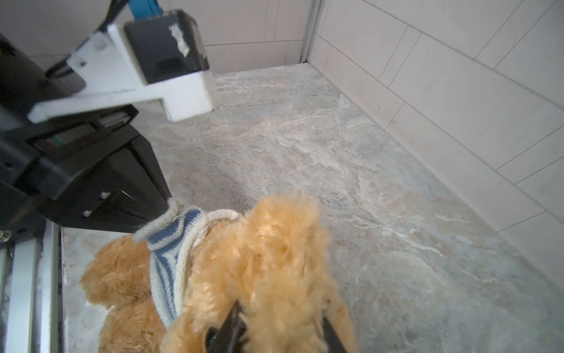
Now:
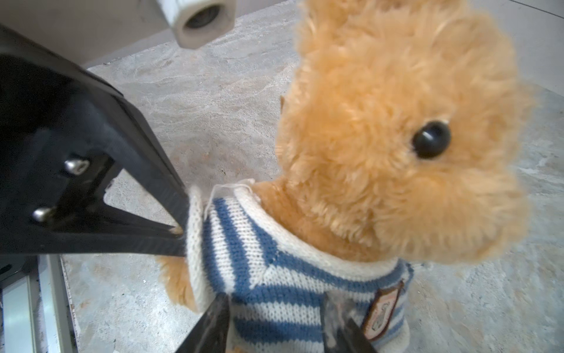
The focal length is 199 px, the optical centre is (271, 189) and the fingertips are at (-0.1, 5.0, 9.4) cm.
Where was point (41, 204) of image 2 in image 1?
[88, 209]
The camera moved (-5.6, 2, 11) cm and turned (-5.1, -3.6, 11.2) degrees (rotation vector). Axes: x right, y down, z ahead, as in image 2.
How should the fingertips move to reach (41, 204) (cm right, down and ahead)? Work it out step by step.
Match in image 1: (88, 209)
Lens distortion: small
Corrected for the turn = (88, 209) rotated by (5.1, 3.6, -11.2) degrees = (117, 222)
Shift in x = 117 - 41 = 76 px
Pixels from centre = 117 - 271 = -154 px
Depth = (focal length · move right - pixels from centre · move ahead) / shift = (199 · (-5.6) - (-154) · 11) / 76 = (-1114.4 - (-1694)) / 76 = 579.6 / 76 = 7.6 cm
Right of the camera = (x - centre x) · depth / focal length = (41 - 271) · 7.6 / 199 = -8.8 cm
Down from the camera = (y - centre y) · depth / focal length = (204 - 189) · 7.6 / 199 = 0.6 cm
Offset = (right, down, depth) - fingertips = (-8.8, 0.6, 7.6) - (-0.1, 5.0, 9.4) = (-8.7, -4.4, -1.8) cm
Is that point where the fingertips would close? no
